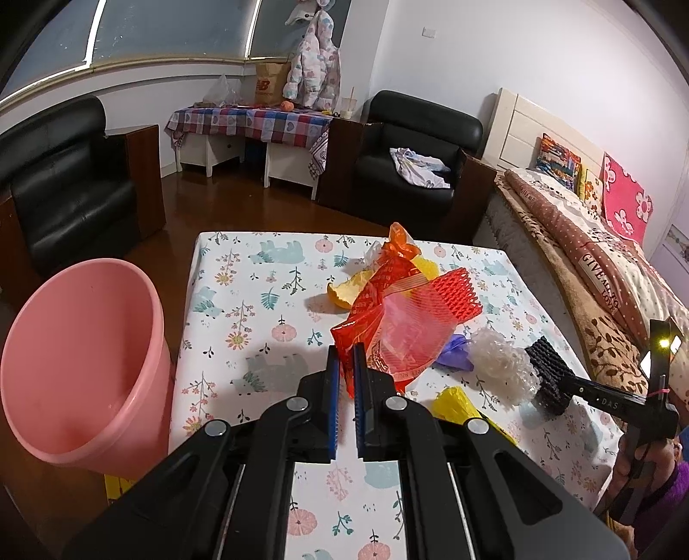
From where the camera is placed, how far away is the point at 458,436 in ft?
0.213

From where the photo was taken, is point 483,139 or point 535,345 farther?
point 483,139

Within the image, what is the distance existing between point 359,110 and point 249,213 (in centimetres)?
111.8

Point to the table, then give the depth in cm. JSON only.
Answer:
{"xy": [241, 301], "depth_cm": 25.6}

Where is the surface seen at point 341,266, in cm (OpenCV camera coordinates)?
(-0.6, -2.1, 33.1)

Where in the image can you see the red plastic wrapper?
(387,318)

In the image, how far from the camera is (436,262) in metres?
0.381

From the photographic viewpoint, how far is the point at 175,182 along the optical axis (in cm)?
155.5

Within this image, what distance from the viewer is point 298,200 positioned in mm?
1555

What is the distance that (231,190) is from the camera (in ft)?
5.062

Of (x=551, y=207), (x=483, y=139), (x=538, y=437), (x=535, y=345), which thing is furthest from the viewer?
(x=483, y=139)

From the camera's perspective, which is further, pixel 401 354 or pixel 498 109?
pixel 498 109

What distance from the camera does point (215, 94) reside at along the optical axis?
1380mm

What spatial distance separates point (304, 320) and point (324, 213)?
131.6 cm

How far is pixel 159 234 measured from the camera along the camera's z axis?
1063mm

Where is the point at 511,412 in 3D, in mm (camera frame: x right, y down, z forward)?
(168, 132, 208)

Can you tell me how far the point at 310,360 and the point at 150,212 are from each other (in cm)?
118.6

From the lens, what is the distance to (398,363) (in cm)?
15.1

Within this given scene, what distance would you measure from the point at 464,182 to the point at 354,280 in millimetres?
1168
